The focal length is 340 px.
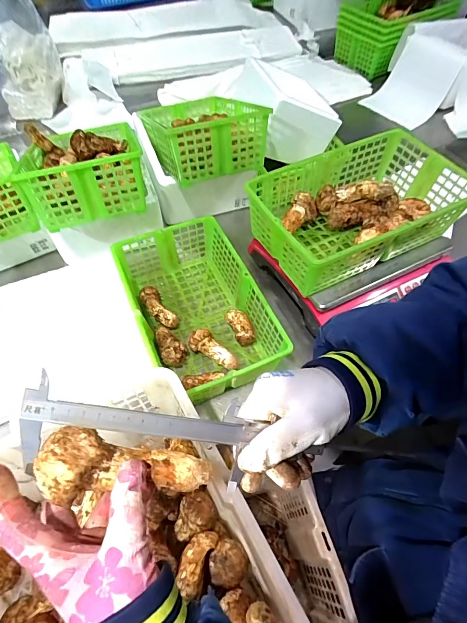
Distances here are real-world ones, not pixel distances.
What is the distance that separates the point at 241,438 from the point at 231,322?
39.5 centimetres

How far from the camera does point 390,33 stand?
1070 millimetres

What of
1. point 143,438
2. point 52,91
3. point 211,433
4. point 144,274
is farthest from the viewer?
point 52,91

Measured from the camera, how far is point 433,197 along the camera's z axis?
2.170ft

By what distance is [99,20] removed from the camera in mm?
1205

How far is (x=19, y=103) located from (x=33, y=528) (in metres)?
1.161

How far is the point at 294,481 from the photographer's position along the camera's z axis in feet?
0.859

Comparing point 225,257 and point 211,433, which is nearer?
point 211,433

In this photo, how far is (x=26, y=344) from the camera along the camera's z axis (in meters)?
0.599

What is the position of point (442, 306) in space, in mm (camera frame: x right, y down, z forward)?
(183, -2, 315)

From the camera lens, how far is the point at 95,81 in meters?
1.035

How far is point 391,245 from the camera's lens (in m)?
0.587

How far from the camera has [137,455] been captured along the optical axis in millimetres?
240

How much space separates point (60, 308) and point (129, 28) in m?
1.099

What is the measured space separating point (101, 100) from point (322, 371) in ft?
3.708

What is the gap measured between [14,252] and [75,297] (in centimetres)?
21.0

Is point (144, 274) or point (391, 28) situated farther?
point (391, 28)

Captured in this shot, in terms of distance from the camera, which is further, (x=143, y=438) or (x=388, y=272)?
(x=388, y=272)

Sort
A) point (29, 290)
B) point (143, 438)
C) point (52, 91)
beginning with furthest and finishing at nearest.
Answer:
point (52, 91), point (29, 290), point (143, 438)

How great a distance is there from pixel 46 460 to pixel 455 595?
23.9cm

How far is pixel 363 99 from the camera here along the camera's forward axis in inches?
43.48

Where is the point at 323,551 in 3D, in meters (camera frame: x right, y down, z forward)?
(0.119, 0.323, 0.441)

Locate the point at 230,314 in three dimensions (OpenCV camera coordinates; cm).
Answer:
(-0.8, 1.0, 64.9)
